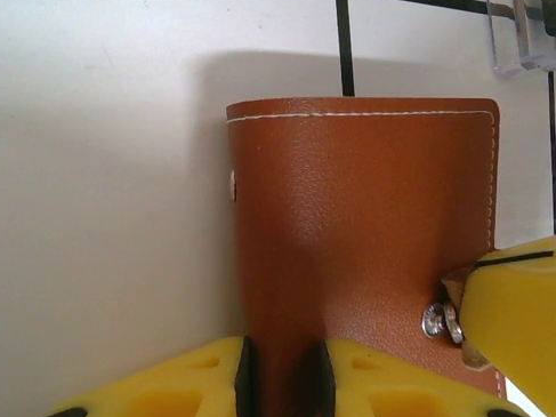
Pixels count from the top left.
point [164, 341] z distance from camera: 9.1 cm
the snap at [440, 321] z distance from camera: 10.4 cm
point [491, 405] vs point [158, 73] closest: point [491, 405]
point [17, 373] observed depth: 7.7 cm
